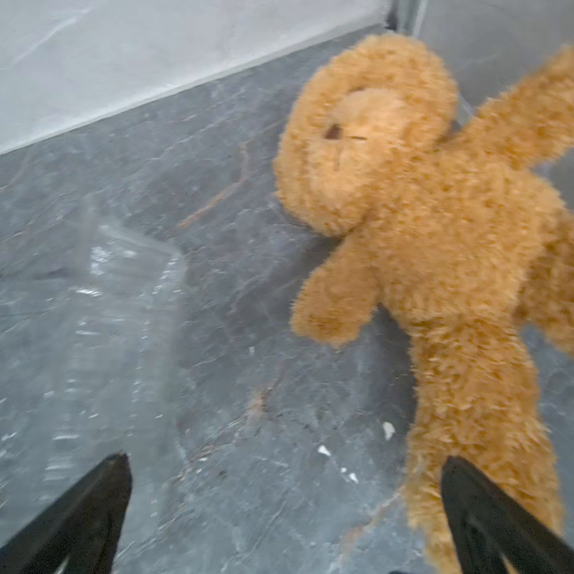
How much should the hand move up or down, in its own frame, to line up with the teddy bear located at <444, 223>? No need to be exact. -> Up by 0.04 metres
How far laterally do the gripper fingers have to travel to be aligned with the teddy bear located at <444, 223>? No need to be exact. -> Right by 0.09 metres
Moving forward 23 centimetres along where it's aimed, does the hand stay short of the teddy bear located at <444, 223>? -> No
